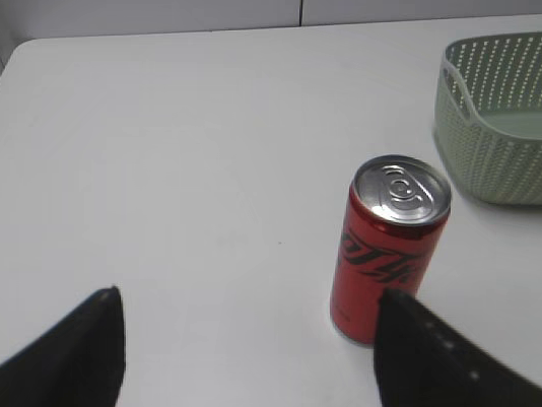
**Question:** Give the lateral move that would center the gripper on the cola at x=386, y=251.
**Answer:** right 7.9 cm

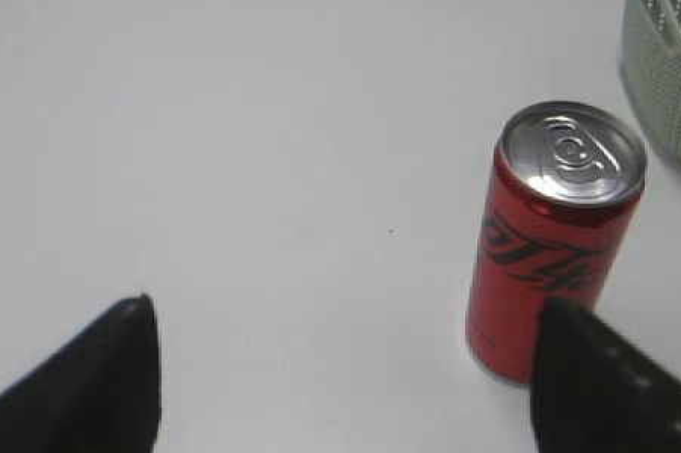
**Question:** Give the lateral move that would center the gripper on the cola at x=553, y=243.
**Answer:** right 8.0 cm

